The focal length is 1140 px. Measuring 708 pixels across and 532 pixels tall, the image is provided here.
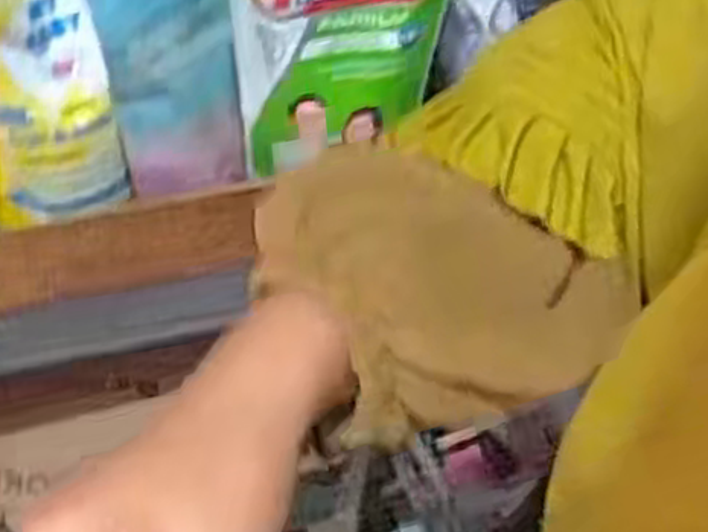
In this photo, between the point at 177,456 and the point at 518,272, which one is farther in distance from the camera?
the point at 518,272

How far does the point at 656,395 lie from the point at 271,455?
0.389ft

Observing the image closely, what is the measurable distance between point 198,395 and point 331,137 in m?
0.36

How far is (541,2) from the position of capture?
0.69 m

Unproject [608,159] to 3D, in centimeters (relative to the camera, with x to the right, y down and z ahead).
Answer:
(8.9, -3.7, 40.1)

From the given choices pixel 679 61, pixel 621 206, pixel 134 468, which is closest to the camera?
pixel 134 468

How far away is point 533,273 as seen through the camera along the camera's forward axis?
403 millimetres

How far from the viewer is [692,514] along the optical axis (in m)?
0.33

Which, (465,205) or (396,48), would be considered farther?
(396,48)

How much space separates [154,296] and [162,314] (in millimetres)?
21

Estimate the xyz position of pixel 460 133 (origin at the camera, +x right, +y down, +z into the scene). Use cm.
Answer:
(3.8, -4.7, 40.3)

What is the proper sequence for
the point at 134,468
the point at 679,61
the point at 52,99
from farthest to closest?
the point at 52,99 > the point at 679,61 > the point at 134,468

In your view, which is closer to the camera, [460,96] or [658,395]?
[658,395]

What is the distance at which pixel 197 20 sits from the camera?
0.65m

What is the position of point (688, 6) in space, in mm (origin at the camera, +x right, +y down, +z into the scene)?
(111, -86, 378)

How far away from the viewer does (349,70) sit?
2.163 feet

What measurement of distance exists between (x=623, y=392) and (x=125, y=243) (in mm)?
370

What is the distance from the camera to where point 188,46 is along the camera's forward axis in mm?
656

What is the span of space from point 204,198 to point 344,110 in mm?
98

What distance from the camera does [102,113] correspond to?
2.126 feet

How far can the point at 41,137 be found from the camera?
0.64 metres

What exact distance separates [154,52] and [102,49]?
0.03 metres

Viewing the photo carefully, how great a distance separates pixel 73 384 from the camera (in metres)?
0.84
